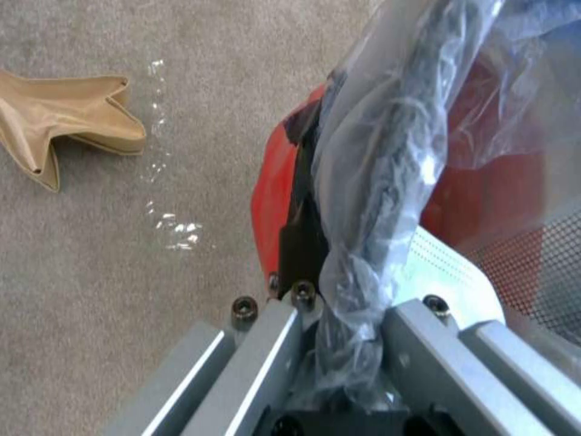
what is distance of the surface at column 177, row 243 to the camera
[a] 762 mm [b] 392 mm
b

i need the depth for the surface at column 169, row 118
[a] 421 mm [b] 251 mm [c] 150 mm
a

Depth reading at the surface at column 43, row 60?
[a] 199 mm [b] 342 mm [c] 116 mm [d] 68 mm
b

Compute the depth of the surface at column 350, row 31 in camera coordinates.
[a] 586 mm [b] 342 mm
a

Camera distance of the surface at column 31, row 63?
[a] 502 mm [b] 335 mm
b

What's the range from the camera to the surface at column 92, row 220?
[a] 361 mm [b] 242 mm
a

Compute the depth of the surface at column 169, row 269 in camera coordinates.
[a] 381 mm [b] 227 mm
a

